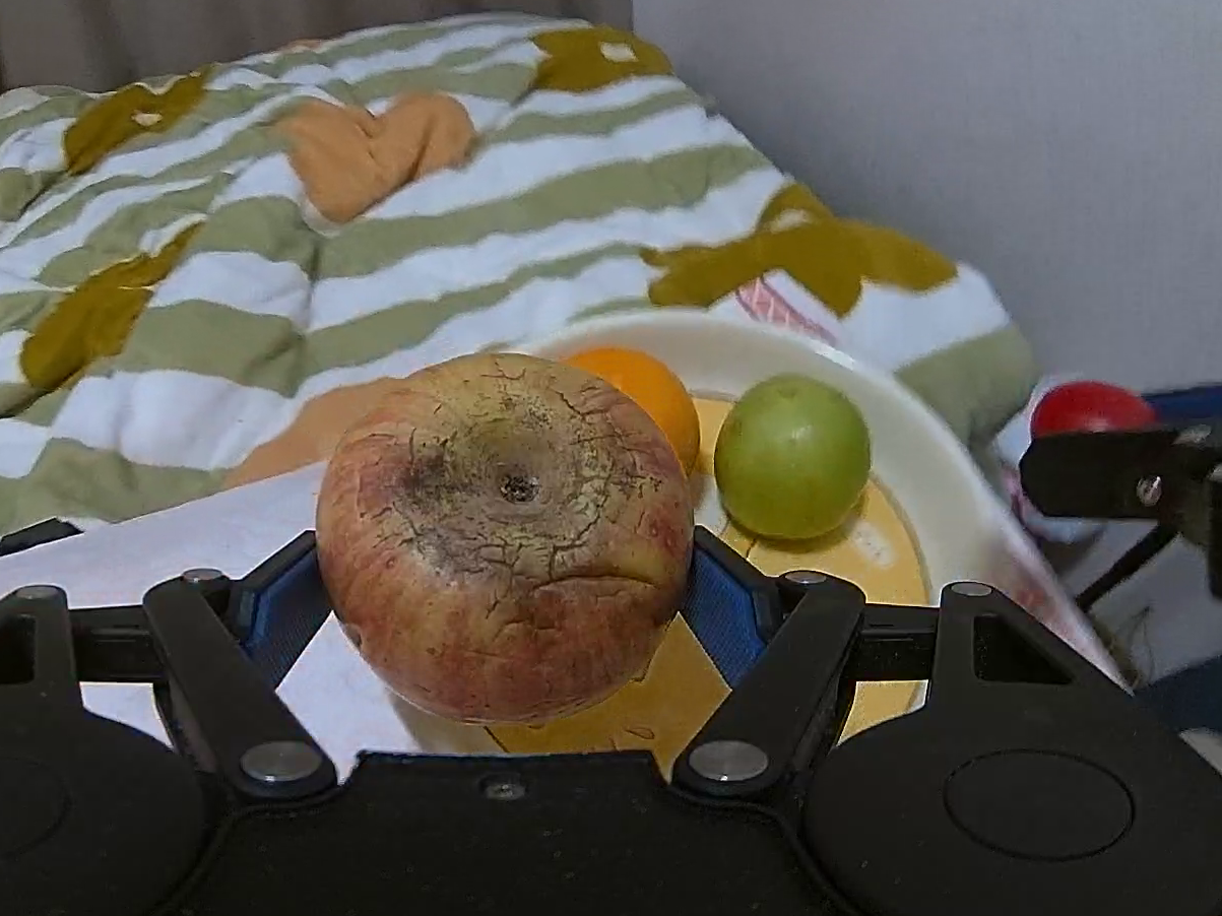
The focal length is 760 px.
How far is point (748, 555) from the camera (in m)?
0.24
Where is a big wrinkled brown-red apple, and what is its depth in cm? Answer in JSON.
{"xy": [507, 538], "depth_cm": 11.4}
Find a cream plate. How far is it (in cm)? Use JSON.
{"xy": [904, 407], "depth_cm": 24.4}
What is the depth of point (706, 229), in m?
0.67
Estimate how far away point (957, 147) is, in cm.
66.5
